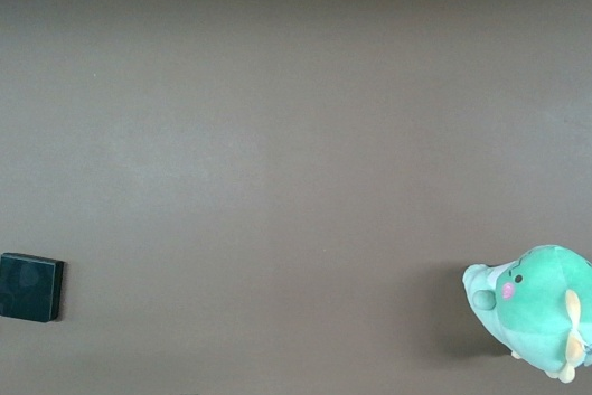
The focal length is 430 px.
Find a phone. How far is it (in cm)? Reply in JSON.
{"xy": [30, 287], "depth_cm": 56.8}
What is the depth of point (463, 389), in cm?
58.9
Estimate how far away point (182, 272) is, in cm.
57.6
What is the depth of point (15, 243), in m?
0.57
